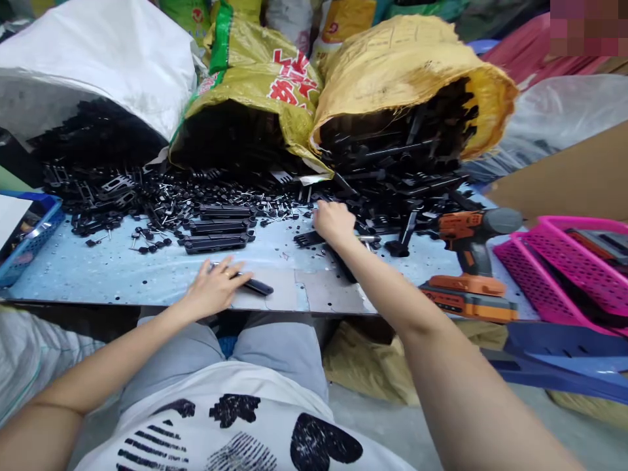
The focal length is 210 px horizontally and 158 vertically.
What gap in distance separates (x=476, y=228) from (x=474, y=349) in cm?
27.2

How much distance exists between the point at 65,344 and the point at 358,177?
2.841 feet

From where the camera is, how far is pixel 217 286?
1.012 ft

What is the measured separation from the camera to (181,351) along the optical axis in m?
0.329

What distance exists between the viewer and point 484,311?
446 millimetres

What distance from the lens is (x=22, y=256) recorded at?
0.221 meters

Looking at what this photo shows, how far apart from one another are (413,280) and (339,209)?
10.92 inches

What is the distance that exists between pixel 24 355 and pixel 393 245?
782mm

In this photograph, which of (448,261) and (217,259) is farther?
(448,261)

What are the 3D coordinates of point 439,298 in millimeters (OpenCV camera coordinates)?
(210, 155, 490)

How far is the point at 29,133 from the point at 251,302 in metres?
0.744

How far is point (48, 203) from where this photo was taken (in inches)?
10.47

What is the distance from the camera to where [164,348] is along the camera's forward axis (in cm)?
31.5

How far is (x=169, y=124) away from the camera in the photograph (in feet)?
1.416

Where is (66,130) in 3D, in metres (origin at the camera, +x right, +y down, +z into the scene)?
(-0.653, -0.390, 0.369)

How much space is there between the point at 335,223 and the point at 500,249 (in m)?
0.511

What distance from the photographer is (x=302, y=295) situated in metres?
0.446

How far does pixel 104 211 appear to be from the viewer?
349mm

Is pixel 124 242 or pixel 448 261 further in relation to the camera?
pixel 448 261

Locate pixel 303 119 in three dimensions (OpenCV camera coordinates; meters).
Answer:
(-0.028, -0.350, 0.500)
